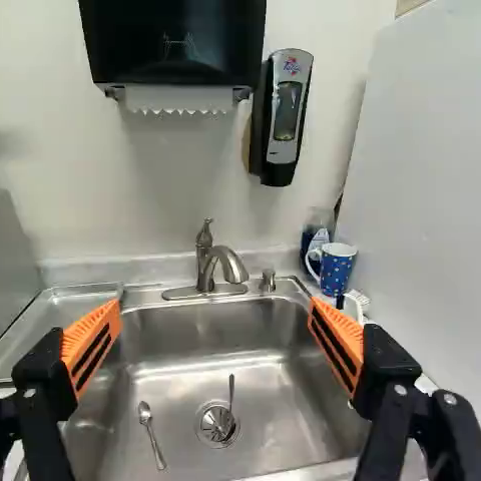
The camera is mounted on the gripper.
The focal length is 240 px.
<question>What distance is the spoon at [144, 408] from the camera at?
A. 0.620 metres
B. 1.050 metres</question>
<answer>A</answer>
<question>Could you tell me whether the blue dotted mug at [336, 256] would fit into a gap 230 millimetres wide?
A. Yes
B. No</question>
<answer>A</answer>
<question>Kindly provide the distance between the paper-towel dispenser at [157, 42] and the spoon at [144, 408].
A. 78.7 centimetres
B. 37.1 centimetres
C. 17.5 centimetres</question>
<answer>A</answer>
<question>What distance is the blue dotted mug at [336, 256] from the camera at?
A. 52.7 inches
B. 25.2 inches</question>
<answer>B</answer>
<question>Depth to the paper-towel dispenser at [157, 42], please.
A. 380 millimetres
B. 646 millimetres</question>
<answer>A</answer>
